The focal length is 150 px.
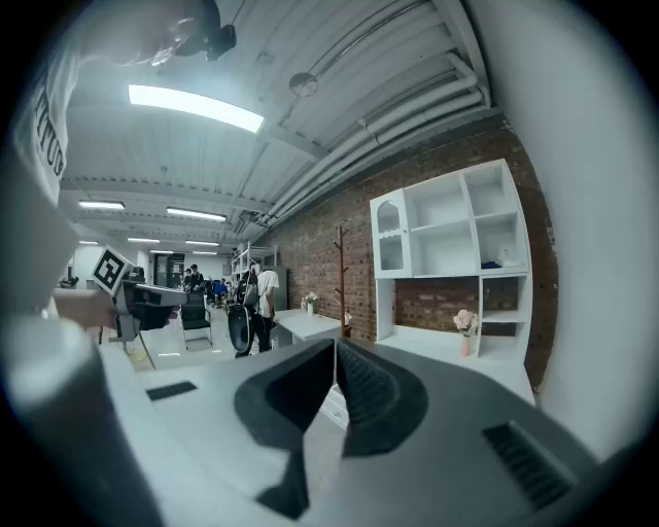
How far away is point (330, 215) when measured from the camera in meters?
2.150

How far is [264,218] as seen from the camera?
3.102m

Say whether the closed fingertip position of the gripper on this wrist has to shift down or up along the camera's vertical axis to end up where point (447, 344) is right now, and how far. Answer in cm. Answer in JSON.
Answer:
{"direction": "down", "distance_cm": 53.1}

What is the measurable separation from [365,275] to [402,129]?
4.814 feet

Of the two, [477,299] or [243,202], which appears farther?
[243,202]

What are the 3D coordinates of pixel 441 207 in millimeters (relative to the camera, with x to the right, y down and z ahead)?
(828, -440, 1037)

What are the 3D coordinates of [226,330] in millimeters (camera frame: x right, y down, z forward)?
(-2610, 1616, 3176)

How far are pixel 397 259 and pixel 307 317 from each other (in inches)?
59.09

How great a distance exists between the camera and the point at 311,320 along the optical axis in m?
1.910

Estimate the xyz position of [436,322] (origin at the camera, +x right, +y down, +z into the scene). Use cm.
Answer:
(83.0, 47.9, 110.4)

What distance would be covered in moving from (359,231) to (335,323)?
1116mm

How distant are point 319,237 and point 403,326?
1.629 m

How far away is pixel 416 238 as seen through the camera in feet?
3.593

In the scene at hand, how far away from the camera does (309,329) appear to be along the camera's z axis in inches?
61.16

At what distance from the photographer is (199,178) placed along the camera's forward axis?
6.645 feet

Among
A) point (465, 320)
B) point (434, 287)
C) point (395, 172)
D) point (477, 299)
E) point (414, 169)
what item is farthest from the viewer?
point (395, 172)

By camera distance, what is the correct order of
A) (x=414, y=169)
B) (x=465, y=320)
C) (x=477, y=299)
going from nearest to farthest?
(x=465, y=320)
(x=477, y=299)
(x=414, y=169)

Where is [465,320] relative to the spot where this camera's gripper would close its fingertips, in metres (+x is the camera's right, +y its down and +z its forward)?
(0.747, 0.265, 0.593)

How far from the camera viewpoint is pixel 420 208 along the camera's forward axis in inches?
45.71

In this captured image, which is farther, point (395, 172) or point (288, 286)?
point (288, 286)

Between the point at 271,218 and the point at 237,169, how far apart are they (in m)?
1.263

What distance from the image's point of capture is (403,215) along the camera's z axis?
103.1 cm

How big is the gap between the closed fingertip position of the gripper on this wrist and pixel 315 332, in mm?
1506

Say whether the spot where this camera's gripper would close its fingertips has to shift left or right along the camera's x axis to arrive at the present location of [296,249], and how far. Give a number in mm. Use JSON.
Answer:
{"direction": "left", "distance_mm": 695}

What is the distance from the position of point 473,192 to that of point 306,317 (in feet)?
7.270

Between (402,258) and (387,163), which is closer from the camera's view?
(402,258)

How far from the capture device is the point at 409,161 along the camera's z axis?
4.266ft
